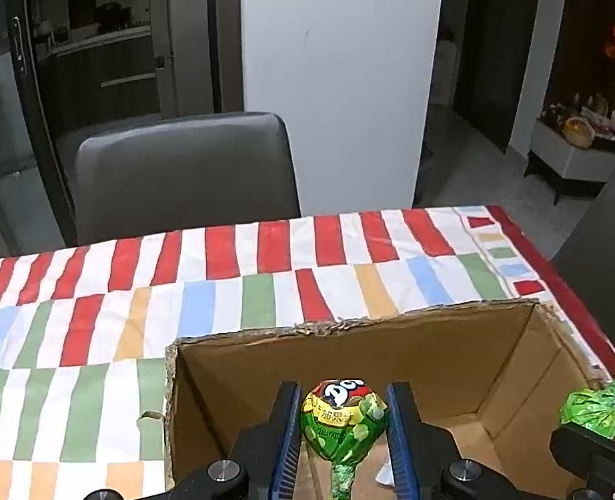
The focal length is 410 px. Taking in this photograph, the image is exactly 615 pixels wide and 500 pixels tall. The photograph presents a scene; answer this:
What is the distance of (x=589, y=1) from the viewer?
160.9 cm

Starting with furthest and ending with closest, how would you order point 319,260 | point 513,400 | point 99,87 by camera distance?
point 99,87
point 319,260
point 513,400

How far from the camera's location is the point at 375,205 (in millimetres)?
1513

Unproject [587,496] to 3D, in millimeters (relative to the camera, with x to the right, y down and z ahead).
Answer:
(54, 47, 56)

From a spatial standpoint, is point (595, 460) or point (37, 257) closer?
point (595, 460)

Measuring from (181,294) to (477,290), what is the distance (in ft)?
1.150

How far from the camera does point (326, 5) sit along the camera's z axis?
1044 mm

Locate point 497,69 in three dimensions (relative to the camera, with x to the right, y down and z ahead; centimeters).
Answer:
(134.8, -136.0, 257.9)

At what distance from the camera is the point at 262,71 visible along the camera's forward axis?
1.152m

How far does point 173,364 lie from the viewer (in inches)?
7.91

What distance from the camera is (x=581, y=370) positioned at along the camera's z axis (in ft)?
0.642

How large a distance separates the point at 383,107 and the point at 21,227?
1.549 metres

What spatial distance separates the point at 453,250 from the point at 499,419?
27.5cm

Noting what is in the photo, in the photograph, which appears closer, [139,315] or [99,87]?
[139,315]

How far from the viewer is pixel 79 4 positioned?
2.627 metres

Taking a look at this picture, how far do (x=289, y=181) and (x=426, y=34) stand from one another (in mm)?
832

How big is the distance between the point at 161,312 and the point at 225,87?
3.036 ft

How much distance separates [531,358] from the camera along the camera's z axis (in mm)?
245

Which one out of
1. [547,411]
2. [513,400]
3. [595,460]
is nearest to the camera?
[595,460]

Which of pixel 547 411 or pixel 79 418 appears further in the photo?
pixel 79 418

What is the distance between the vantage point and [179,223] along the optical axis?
2.122ft

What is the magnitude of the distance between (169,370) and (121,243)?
1.314ft

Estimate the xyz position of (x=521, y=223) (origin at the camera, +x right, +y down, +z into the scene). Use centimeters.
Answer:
(108.8, -15.3, 190.2)
